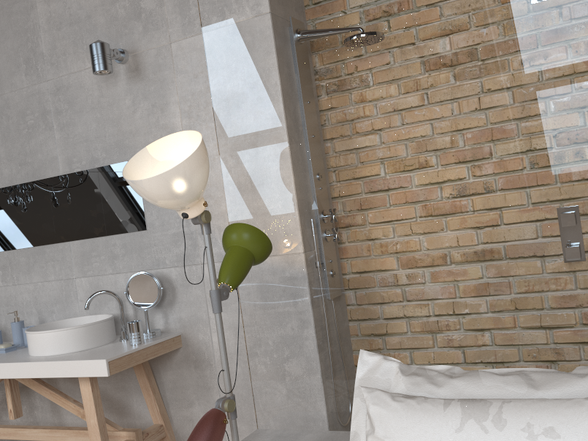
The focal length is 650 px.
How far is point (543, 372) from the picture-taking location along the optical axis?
1.78m

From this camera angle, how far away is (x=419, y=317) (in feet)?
7.06

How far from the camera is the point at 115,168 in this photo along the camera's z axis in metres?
3.46

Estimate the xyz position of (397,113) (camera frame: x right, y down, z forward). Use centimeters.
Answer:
(34, -35, 214)

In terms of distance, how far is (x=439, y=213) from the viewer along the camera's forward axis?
210 centimetres

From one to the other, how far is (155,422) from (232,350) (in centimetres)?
61

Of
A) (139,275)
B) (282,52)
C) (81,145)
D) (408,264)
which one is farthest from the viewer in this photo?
(81,145)

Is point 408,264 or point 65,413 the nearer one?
point 408,264

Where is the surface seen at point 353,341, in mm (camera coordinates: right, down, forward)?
(208, 421, 2259)

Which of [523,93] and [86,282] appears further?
[86,282]

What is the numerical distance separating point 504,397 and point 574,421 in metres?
0.26

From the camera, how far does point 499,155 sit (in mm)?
2011

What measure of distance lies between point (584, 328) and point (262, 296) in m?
1.09

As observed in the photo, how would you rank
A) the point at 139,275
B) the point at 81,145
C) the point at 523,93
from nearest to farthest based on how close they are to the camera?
1. the point at 523,93
2. the point at 139,275
3. the point at 81,145

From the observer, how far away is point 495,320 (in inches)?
80.6

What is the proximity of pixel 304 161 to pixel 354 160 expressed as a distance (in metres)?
0.19

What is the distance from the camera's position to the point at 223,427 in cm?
198

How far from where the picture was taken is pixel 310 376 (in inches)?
92.1

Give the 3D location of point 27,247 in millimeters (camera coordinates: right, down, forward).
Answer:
(-1572, 161, 3793)

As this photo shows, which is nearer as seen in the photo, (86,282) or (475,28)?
(475,28)

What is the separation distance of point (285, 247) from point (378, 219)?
364mm

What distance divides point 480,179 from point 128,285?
1.97 m

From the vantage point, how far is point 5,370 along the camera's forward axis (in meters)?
3.12
